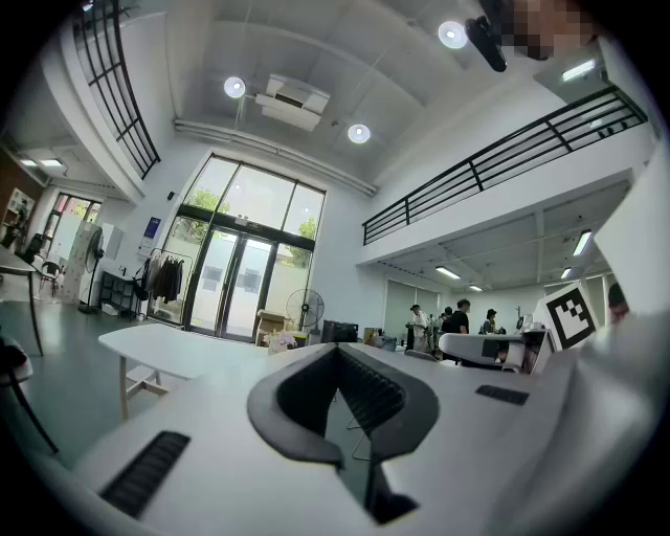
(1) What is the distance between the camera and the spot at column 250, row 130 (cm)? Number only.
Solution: 334.9
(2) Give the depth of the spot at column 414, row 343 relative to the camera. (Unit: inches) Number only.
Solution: 168.0
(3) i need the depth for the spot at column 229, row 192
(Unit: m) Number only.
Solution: 3.392
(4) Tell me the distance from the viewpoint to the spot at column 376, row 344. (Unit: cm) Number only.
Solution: 356.5
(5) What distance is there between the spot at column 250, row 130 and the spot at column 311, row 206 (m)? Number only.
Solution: 2.947
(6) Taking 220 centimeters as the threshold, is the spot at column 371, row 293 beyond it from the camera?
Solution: yes
